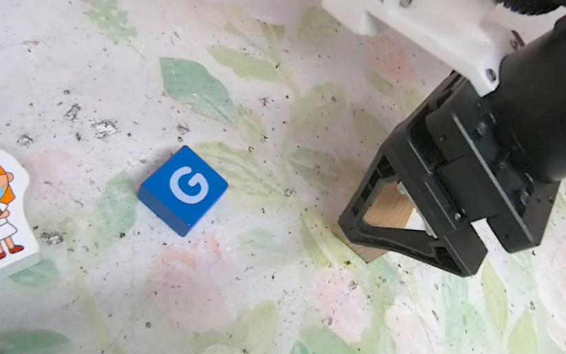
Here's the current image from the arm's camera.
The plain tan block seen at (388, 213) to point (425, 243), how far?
3.6 cm.

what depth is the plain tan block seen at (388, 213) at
24.8 cm.

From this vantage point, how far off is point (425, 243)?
21.6 cm.

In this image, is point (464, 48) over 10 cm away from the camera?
Yep.

